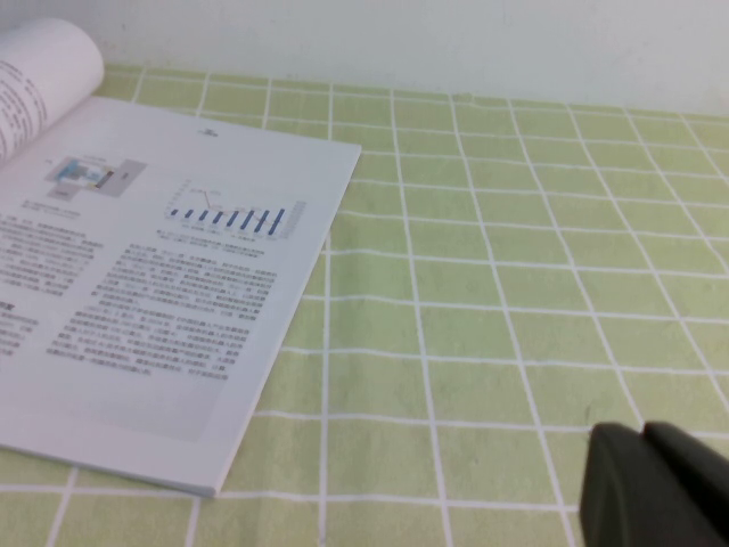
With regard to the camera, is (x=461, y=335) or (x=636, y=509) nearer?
(x=636, y=509)

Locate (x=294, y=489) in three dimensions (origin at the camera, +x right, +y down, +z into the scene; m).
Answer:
(-0.027, 0.080, 0.277)

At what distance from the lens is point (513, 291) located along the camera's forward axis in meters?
0.388

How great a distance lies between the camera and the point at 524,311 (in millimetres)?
375

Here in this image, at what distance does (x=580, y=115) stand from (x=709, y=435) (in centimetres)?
32.2

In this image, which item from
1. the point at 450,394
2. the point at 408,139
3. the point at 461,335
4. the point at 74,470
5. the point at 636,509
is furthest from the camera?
the point at 408,139

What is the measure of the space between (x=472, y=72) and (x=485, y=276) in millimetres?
239

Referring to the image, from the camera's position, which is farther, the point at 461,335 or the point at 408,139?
the point at 408,139

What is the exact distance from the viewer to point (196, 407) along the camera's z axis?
301mm

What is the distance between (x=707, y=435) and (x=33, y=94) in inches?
16.65

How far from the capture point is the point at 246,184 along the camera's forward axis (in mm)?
440

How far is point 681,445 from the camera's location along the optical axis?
0.105 metres

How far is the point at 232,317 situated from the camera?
34.6 centimetres

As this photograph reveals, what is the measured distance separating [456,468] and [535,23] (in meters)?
0.384

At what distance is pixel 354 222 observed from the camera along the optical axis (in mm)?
423

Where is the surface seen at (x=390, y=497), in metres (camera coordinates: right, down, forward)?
(0.011, 0.084, 0.279)

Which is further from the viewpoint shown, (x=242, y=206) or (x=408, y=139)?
(x=408, y=139)

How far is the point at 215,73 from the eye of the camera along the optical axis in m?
0.556

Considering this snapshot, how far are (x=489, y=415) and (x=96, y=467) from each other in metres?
0.169

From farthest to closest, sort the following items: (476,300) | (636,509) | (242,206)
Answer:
(242,206) → (476,300) → (636,509)

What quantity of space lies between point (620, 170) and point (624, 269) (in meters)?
0.122

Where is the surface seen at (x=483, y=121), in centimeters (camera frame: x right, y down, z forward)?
(9.5, -13.1, 54.3)

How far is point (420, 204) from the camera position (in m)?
0.446
